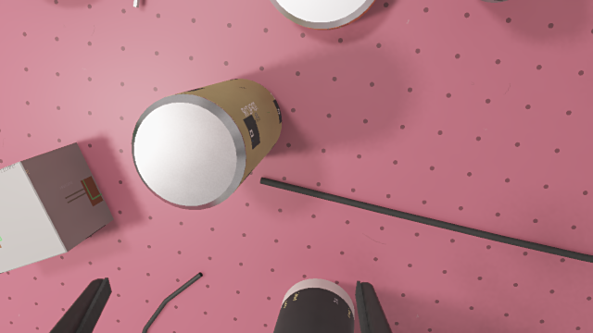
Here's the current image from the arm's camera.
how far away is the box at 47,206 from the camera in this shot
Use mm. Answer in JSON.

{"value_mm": 329}

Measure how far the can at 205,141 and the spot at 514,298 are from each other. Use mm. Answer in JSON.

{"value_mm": 289}

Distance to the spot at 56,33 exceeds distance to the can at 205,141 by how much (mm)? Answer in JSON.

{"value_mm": 123}

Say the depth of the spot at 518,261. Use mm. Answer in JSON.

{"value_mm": 355}

